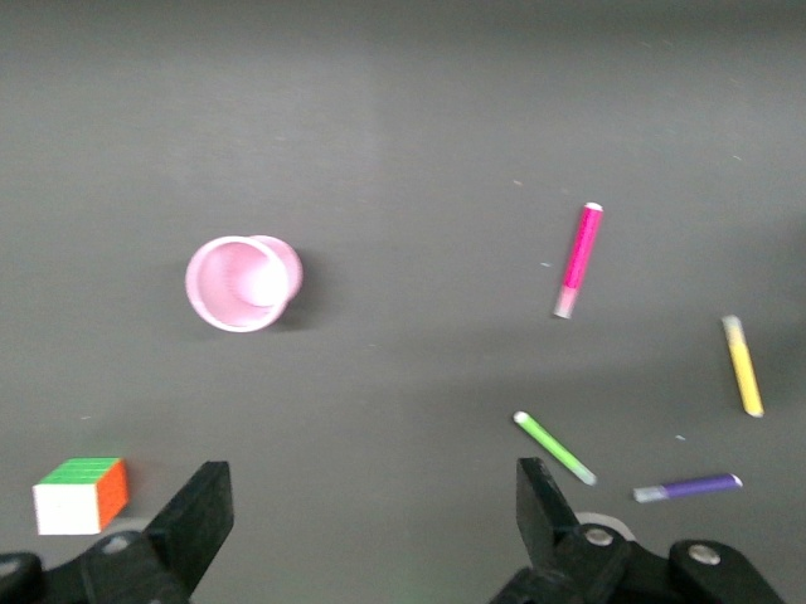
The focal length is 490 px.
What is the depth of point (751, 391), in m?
0.591
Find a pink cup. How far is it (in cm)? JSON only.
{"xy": [242, 282], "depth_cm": 53.9}
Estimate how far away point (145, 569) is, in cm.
9.4
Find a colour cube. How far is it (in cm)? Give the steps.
Position in the image: (79, 495)
Edges: (81, 458), (81, 534)
Apparent span = 534 − 458 = 76 px
Actual span ≈ 8.3 cm
Distance = focal length × actual span / apparent span = 490 × 8.3 / 76 = 53.5 cm
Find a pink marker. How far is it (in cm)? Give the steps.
Position in the image: (578, 261)
Edges: (561, 318), (595, 203)
Apparent span = √((595 − 561)² + (318 − 203)²) = 120 px
Actual span ≈ 13.5 cm
Distance = focal length × actual span / apparent span = 490 × 13.5 / 120 = 55.1 cm
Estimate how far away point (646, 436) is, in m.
0.603
